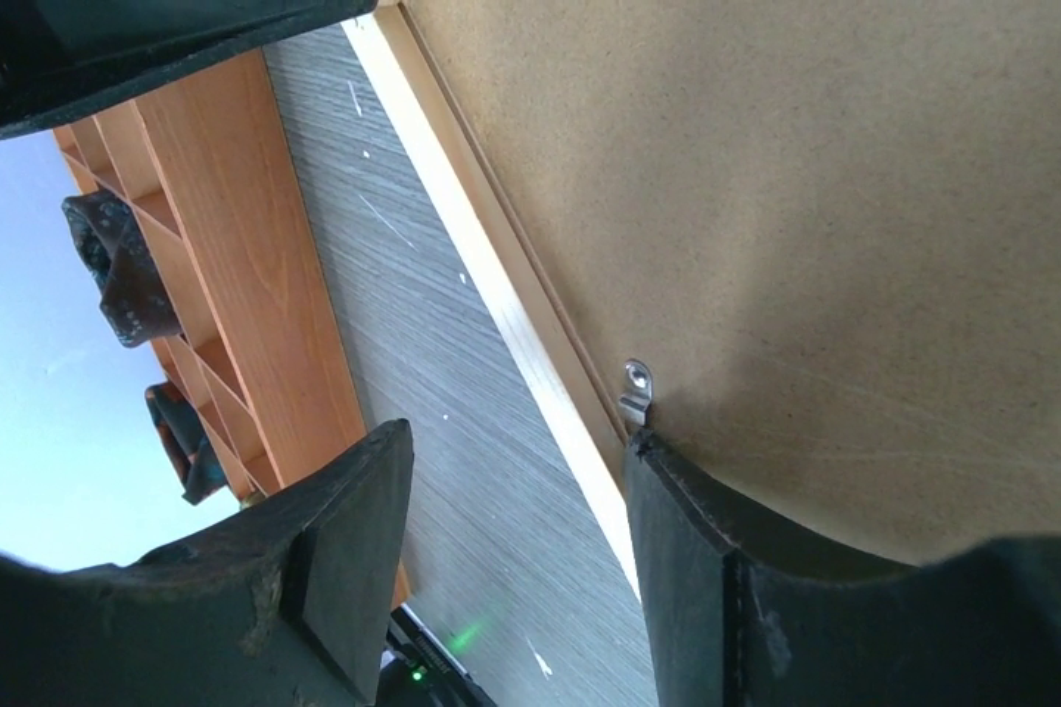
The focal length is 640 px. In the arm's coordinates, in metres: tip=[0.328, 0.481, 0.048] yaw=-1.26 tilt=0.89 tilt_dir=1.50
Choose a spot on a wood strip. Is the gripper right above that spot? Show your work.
Wood strip: pixel (487, 234)
Where the gripper would land: (555, 416)
Gap right in the image: about -0.023 m
Gap up in the image: about 0.041 m
Image right, in the arm's axes = (cos(yaw), sin(yaw)) = (cos(-1.26), sin(-1.26)) = (0.306, -0.952)
Image up, in the arm's axes = (-sin(yaw), cos(yaw)) = (0.952, 0.306)
Move = gap right * image right + gap up * image up = -0.023 * (0.306, -0.952) + 0.041 * (0.952, 0.306) = (0.032, 0.034) m
Goal = tip + move = (0.328, 0.481) + (0.032, 0.034) = (0.360, 0.515) m
Distance to move = sqrt(0.032^2 + 0.034^2) = 0.047 m
Lined up (within 0.02 m)? 0.047 >= 0.02, so no
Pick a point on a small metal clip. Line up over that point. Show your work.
Small metal clip: pixel (638, 379)
Where the gripper would land: (555, 416)
Gap right in the image: about 0.018 m
Gap up in the image: about 0.016 m
Image right, in the arm's axes = (cos(yaw), sin(yaw)) = (cos(-1.26), sin(-1.26)) = (0.306, -0.952)
Image up, in the arm's axes = (-sin(yaw), cos(yaw)) = (0.952, 0.306)
Move = gap right * image right + gap up * image up = 0.018 * (0.306, -0.952) + 0.016 * (0.952, 0.306) = (0.021, -0.012) m
Goal = tip + move = (0.328, 0.481) + (0.021, -0.012) = (0.349, 0.469) m
Distance to move = sqrt(0.021^2 + (-0.012)^2) = 0.024 m
Lined up to begin with (within 0.02 m)? 0.024 >= 0.02, so no
